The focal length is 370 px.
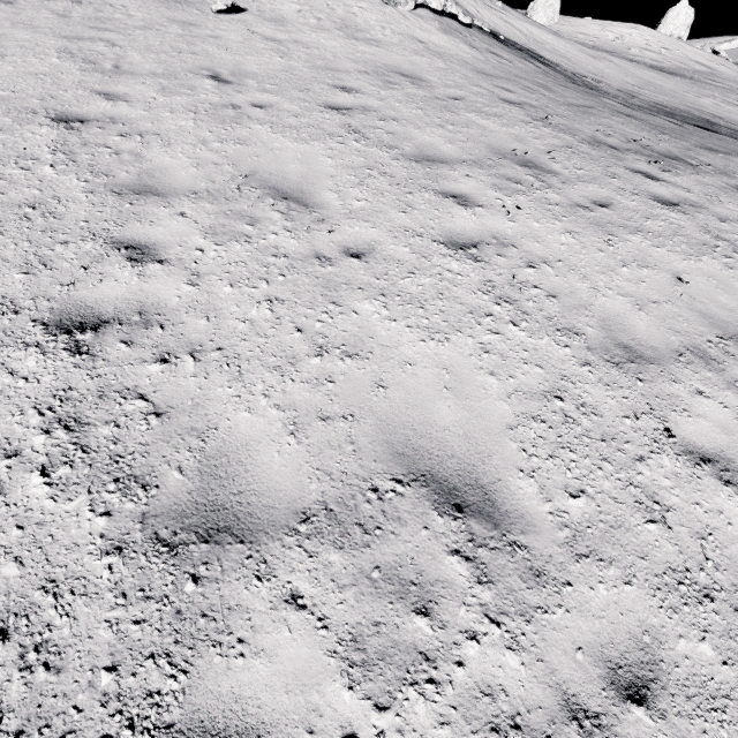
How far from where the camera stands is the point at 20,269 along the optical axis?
3.52 meters

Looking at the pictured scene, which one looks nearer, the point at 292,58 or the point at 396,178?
the point at 396,178

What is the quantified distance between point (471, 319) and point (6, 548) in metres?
3.95

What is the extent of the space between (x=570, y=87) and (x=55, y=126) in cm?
1285

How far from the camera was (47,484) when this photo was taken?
8.00ft

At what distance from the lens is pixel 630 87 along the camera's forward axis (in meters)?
19.3

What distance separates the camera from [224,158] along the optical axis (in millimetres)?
5160

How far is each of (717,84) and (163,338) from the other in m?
50.2

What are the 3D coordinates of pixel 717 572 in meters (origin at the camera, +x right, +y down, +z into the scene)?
(2.53, 1.48, 2.68)

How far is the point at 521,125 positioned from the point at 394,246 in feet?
16.8

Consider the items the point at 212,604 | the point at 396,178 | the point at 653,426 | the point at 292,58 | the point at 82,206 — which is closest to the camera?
the point at 212,604

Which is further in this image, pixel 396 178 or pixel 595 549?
pixel 396 178

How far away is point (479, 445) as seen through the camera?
3006mm

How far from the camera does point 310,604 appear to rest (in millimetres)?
2230

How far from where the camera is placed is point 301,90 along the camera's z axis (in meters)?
7.03

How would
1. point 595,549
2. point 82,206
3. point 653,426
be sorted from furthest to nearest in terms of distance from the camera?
point 82,206 > point 653,426 > point 595,549

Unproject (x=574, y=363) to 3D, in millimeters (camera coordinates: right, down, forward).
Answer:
(2029, -51, 3637)

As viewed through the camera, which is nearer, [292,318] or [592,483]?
[592,483]

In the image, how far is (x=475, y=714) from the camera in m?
2.03

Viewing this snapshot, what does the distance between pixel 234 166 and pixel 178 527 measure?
470 cm

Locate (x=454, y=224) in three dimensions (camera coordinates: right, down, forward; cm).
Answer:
(113, -190, 484)

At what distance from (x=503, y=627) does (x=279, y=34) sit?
1262 cm

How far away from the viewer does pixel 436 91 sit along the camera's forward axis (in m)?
7.88
